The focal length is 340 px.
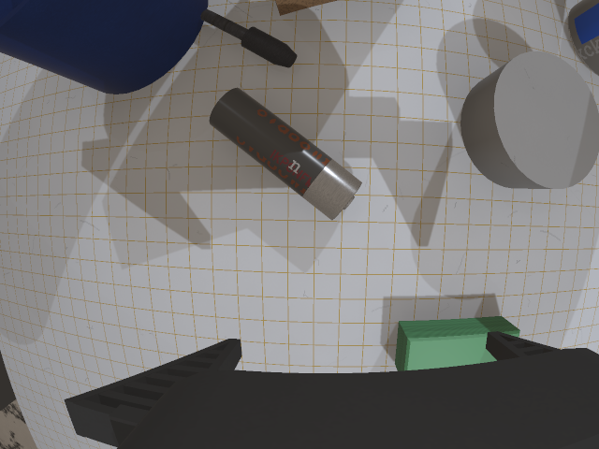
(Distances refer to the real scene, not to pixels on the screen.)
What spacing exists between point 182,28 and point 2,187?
0.171 meters

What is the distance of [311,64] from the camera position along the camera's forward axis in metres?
0.149

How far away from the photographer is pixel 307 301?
161mm

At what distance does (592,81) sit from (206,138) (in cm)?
22.4

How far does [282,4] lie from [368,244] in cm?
12.3

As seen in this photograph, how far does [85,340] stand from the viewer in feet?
0.581

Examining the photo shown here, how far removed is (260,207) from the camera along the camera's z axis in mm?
158

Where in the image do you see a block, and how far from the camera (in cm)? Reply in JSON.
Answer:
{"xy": [446, 341], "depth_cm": 13.4}

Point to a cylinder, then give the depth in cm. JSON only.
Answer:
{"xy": [532, 124], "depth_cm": 10.8}

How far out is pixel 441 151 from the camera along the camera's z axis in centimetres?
14.8

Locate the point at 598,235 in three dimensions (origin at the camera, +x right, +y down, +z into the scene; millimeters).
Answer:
(174, 6, 143)

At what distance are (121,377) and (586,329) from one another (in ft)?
0.960

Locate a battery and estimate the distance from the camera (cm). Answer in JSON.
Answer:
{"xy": [284, 152], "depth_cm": 13.4}

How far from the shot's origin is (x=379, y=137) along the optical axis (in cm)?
15.0

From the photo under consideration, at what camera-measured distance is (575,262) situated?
146 millimetres

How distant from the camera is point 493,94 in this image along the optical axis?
0.360 feet

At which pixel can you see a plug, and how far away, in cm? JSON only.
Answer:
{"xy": [254, 40], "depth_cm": 14.0}

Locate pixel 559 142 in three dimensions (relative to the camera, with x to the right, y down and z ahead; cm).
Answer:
(10.7, -3.5, 10.8)
